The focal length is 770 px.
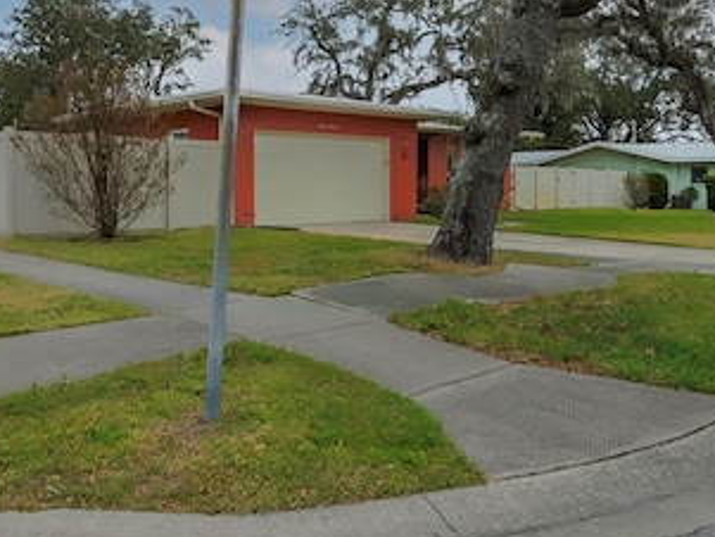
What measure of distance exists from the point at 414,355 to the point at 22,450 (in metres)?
3.29

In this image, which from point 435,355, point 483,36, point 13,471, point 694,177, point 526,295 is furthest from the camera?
point 694,177

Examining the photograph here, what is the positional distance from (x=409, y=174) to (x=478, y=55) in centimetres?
1248

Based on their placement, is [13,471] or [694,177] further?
[694,177]

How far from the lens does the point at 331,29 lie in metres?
34.6

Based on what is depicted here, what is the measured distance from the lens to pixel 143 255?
11674mm

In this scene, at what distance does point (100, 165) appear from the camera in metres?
13.3

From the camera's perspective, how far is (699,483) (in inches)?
173

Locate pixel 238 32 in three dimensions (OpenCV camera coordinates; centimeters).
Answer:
(-66, -131, 413)

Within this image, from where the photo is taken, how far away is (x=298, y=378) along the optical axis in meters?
5.29

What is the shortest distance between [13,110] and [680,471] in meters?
36.2

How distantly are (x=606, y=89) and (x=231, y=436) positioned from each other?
2174 inches

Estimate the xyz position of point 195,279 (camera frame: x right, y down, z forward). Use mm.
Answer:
(-2029, 122, 9571)

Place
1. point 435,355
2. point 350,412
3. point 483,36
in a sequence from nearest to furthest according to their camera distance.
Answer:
point 350,412 → point 435,355 → point 483,36

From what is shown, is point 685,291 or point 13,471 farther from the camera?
point 685,291

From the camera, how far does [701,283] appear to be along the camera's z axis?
10.1 meters

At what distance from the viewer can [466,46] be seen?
33.1m

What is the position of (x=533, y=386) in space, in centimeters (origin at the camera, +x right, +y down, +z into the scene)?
(123, 82, 582)

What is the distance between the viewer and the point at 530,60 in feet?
35.5

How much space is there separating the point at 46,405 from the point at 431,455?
2.27 m

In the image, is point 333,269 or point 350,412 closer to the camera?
point 350,412

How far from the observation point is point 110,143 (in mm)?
13157

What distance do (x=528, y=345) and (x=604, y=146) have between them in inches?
1505
